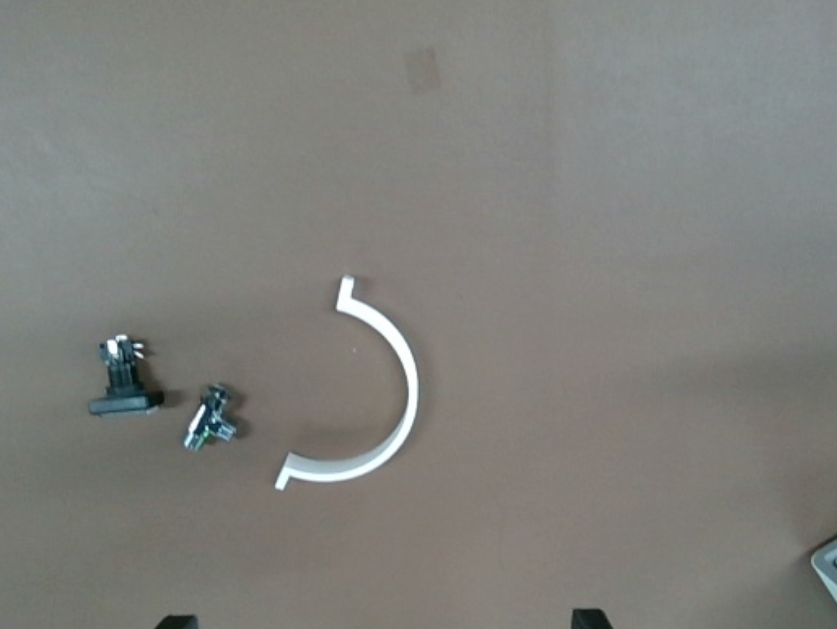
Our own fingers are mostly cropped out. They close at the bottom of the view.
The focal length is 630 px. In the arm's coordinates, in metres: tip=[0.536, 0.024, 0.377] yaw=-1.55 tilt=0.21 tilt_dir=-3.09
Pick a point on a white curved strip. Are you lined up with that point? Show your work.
White curved strip: pixel (298, 466)
Where the gripper would land: (412, 327)
Gap right in the image ≈ -0.101 m
Gap up in the image ≈ -0.118 m
Image right, in the arm's axes = (cos(yaw), sin(yaw)) = (cos(-1.55), sin(-1.55)) = (0.021, -1.000)
Image up, in the arm's axes = (-sin(yaw), cos(yaw)) = (1.000, 0.021)
Move = gap right · image right + gap up · image up = -0.101 · (0.021, -1.000) + (-0.118) · (1.000, 0.021) = (-0.120, 0.099) m
New position = tip + move = (0.536, 0.024) + (-0.120, 0.099) = (0.416, 0.123) m
Distance to move = √((-0.120)² + 0.099²) = 0.156 m
Lined up (within 0.02 m)? 0.156 ≥ 0.02, so no
